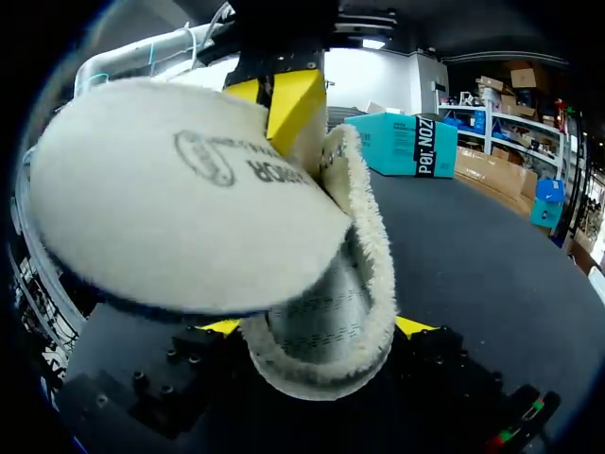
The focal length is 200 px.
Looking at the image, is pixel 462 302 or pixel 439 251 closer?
pixel 462 302

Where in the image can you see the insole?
[179, 217]

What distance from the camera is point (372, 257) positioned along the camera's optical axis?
0.08 meters

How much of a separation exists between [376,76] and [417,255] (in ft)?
11.20

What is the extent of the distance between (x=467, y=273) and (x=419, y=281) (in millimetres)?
56

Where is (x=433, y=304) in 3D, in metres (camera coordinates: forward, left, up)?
(0.122, -0.087, -0.046)

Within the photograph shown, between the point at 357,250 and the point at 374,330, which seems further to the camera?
the point at 357,250

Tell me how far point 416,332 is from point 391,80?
3.57 m

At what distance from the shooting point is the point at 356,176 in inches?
3.80

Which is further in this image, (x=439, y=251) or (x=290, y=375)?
(x=439, y=251)

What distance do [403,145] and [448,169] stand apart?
6.37 inches

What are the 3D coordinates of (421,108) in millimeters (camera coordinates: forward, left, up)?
(2374, -1740, 2174)

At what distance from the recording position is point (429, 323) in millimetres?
109

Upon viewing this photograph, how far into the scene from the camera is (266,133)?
6.6 cm

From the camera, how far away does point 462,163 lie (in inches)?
25.10

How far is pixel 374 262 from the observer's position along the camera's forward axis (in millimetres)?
79

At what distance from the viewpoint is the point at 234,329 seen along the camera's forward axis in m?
0.08

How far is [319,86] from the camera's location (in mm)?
63
